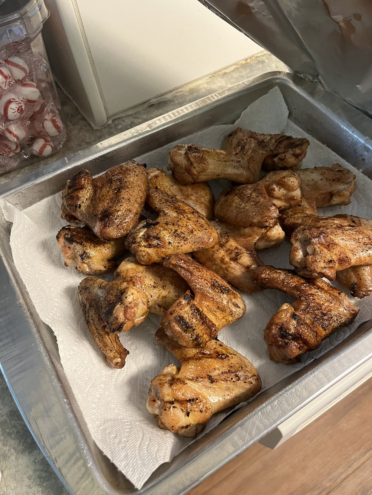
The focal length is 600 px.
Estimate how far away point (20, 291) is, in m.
0.473
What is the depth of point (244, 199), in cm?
51.5
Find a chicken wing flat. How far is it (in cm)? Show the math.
Position in the image: (200, 385)
Endpoints: (148, 410), (249, 361)
Apparent span = √((249 - 148)² + (410 - 361)²) = 112 px
True span ≈ 8.0 cm
Depth = focal length × true span / apparent span = 600 × 8.0 / 112 = 42.9 cm
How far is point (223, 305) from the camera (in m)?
0.460
